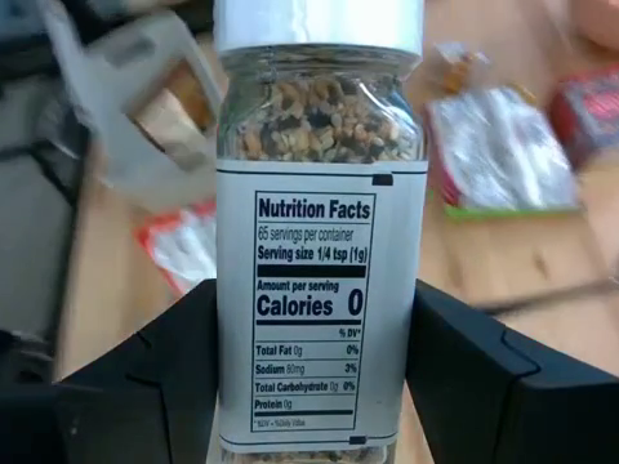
Between the spot at pixel (58, 293) and the spot at pixel (41, 186), which is nearer the lens?
spot at pixel (58, 293)
Between the spot at pixel (386, 137) and the spot at pixel (516, 295), which is nearer the lens?
spot at pixel (386, 137)
Between the spot at pixel (48, 338) and the spot at pixel (283, 164), which is nearer the lens?
spot at pixel (283, 164)
what is distance of the spot at pixel (214, 294) to the camera
Give it in cm. Leave out the unit.
9.4
How far are the spot at pixel (386, 137) and the spot at pixel (48, 338) from each other? Give it in cm. Leave out the unit.
43.8
